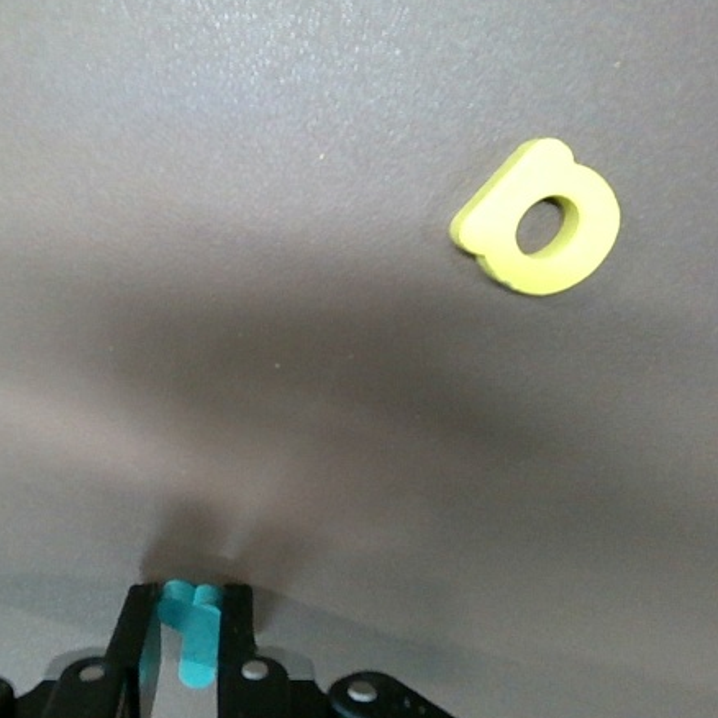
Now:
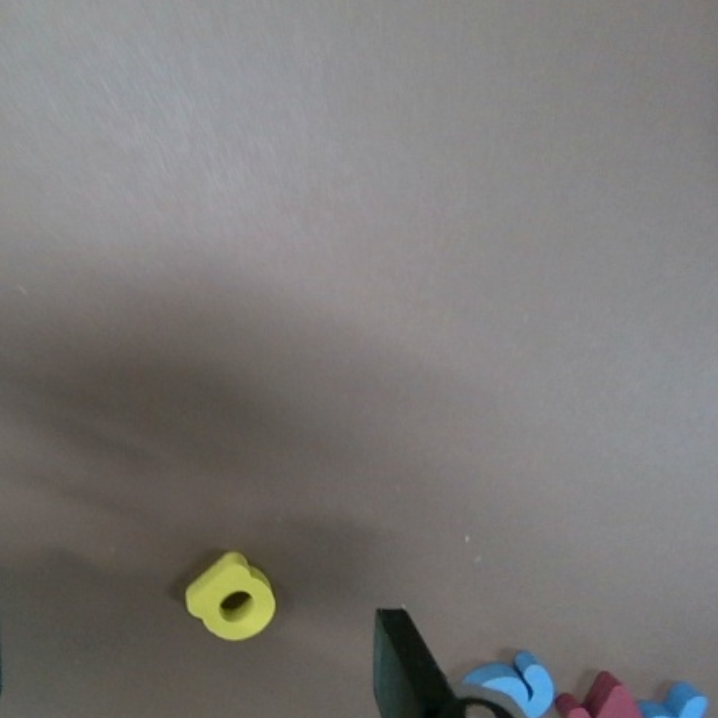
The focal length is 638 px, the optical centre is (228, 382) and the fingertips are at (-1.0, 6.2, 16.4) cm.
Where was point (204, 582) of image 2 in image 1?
[483, 193]
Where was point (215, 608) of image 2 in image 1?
[507, 236]
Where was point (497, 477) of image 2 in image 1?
out of view
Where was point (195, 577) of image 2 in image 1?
[472, 193]
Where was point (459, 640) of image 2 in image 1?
out of view
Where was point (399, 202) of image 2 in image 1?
out of view
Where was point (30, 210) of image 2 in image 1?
out of view
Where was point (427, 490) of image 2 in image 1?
out of view
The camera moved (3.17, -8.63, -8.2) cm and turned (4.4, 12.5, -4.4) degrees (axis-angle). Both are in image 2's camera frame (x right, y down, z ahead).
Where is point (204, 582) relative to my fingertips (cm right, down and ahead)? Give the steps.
Match in image 1: (483, 193)
Lens distortion: small
Without the rotation = (483, 193) rotated by (-4.4, -12.5, 4.4) degrees = (340, 268)
Disparity in y = 268 − 582 = -314 px
Pixels from centre = 268 − 382 = -114 px
Depth = (focal length × move down − pixels from centre × move ahead) ÷ disparity = (638 × (-8.63) − (-114) × (-8.2)) ÷ (-314) = (-5505.94 − 934.8) ÷ (-314) = -6440.74 ÷ (-314) = 20.5 cm
Right of the camera = (x − centre x) × depth ÷ focal length = (204 − 228) × 20.5 ÷ 638 = -0.8 cm
Down from the camera = (y − centre y) × depth ÷ focal length = (582 − 382) × 20.5 ÷ 638 = 6.4 cm
Offset = (right, down, depth) − fingertips = (-0.8, 6.4, 20.5) − (-1.0, 6.2, 16.4) = (0.2, 0.2, 4.1) cm
If I closed now, would that point be between the fingertips? no
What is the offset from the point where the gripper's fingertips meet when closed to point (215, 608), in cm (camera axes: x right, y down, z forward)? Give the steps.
Match in image 1: (507, 236)
Lens distortion: small
Without the rotation = (507, 236) rotated by (-4.4, -12.5, 4.4) degrees = (359, 310)
Disparity in y = 310 − 608 = -298 px
Pixels from centre = 310 − 382 = -72 px
Depth = (focal length × move down − pixels from centre × move ahead) ÷ disparity = (638 × (-8.63) − (-72) × (-8.2)) ÷ (-298) = (-5505.94 − 590.4) ÷ (-298) = -6096.34 ÷ (-298) = 20.5 cm
Right of the camera = (x − centre x) × depth ÷ focal length = (215 − 228) × 20.5 ÷ 638 = -0.4 cm
Down from the camera = (y − centre y) × depth ÷ focal length = (608 − 382) × 20.5 ÷ 638 = 7.3 cm
Offset = (right, down, depth) − fingertips = (-0.4, 7.3, 20.5) − (-1.0, 6.2, 16.4) = (0.6, 1.1, 4.1) cm
If I closed now, would that point be between the fingertips? no
